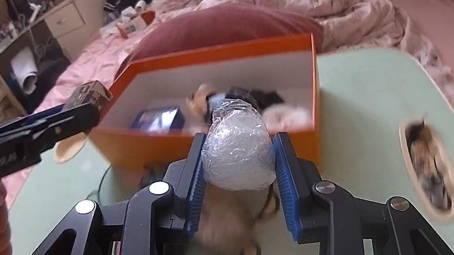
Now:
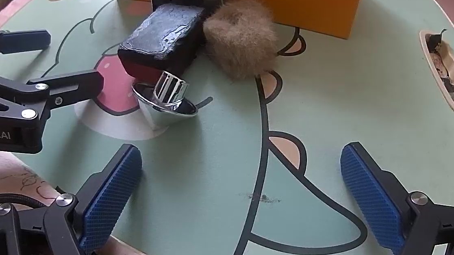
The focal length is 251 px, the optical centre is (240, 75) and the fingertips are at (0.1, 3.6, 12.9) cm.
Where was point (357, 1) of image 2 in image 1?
[317, 144]
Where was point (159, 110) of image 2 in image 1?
out of view
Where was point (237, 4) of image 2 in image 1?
[208, 199]
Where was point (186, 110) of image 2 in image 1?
out of view
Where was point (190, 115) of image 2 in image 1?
out of view
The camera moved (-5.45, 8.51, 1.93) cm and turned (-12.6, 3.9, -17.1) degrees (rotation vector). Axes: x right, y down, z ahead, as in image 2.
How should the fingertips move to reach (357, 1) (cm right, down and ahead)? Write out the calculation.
Match in image 1: (317, 144)
Lens distortion: too large to triangulate
Estimated depth ≈ 15.8 cm
Right of the camera ≈ 8.2 cm
Down from the camera ≈ -5.3 cm
From the fingertips = (right, down, depth) - fingertips = (8.2, -5.3, 15.8) - (0.1, 3.6, 12.9) = (8.1, -8.9, 2.9) cm
Between the fingers? no
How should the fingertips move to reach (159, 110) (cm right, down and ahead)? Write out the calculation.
Match in image 1: out of view, so can't triangulate
Estimated depth ≈ 11.5 cm
Right of the camera ≈ -3.9 cm
Down from the camera ≈ 1.7 cm
From the fingertips = (right, down, depth) - fingertips = (-3.9, 1.7, 11.5) - (0.1, 3.6, 12.9) = (-4.0, -1.9, -1.4) cm
Between the fingers? no
